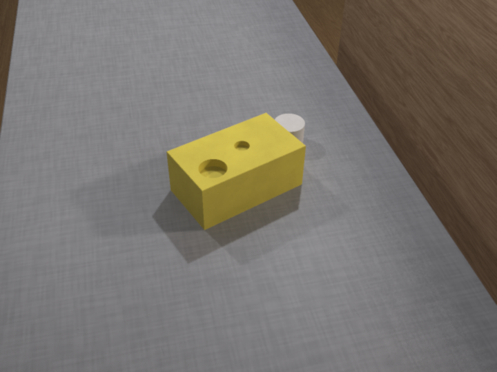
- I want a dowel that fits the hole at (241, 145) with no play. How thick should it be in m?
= 0.02
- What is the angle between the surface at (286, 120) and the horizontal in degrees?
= 0
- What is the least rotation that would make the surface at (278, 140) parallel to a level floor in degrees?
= 0
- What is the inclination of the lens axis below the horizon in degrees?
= 43
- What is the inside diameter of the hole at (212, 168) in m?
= 0.03
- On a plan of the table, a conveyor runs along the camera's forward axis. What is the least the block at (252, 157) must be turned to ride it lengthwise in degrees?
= 55
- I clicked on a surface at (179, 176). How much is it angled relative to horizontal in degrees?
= 90
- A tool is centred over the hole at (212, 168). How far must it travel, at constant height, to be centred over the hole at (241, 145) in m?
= 0.05
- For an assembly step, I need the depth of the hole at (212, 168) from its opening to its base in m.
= 0.01
